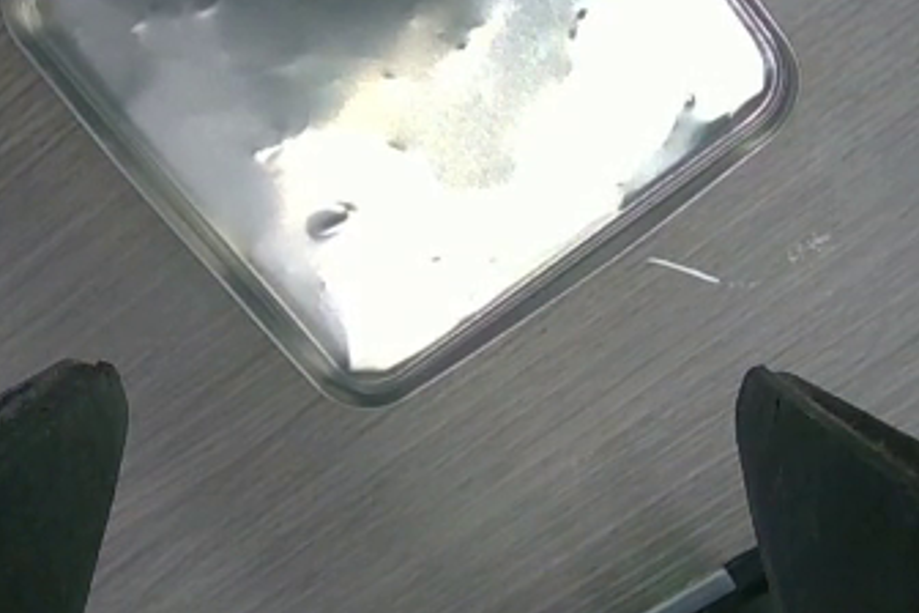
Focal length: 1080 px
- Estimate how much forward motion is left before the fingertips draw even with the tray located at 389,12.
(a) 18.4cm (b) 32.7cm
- a
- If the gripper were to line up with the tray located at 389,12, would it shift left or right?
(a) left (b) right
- a
